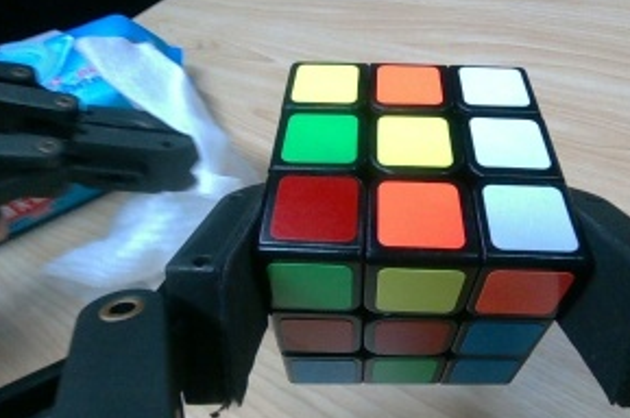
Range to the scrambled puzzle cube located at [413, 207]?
Approximately 7.8 centimeters
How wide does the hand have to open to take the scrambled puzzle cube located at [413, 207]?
Approximately 5.1 centimeters
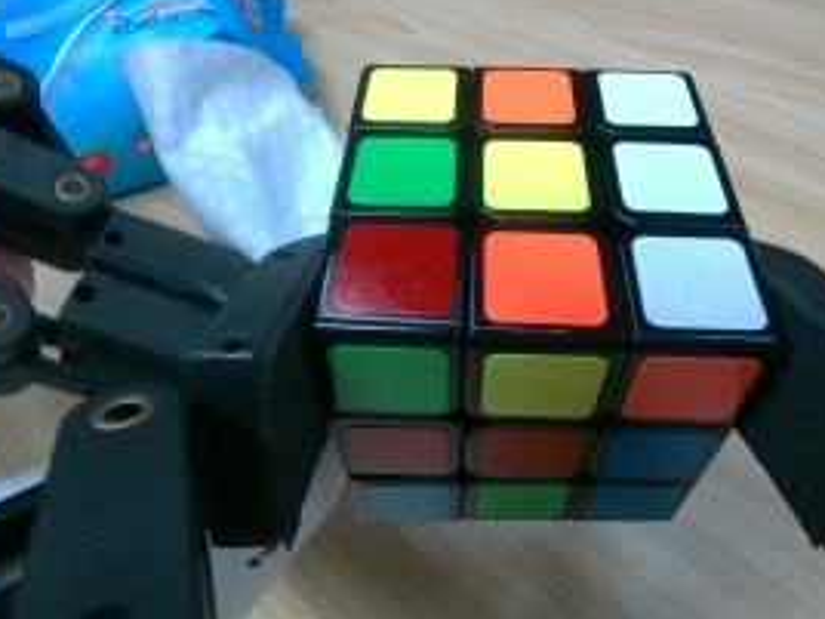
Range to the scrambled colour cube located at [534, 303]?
Approximately 7.0 centimeters
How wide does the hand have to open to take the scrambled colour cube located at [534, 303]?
Approximately 4.8 centimeters
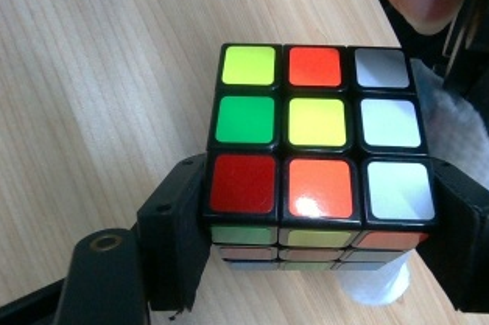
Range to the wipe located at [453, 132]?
Approximately 10.5 centimeters
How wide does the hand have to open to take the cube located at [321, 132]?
Approximately 4.8 centimeters
